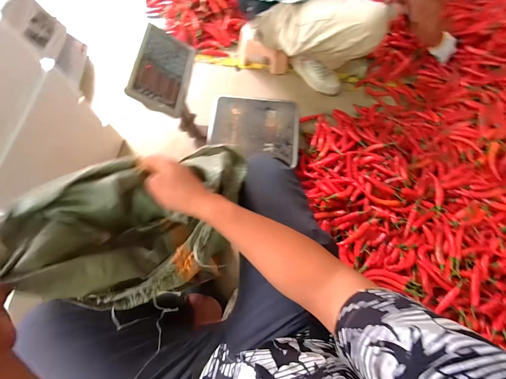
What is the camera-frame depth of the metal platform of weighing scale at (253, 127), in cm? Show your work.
Edges: (207, 133), (299, 133)
Actual span parallel to the image plane ≈ 35.6 cm
Span in the image = 299 − 207 = 92 px
Focal length ≈ 260 px
Depth = focal length × actual span / span in the image = 260 × 35.6 / 92 = 100.6 cm
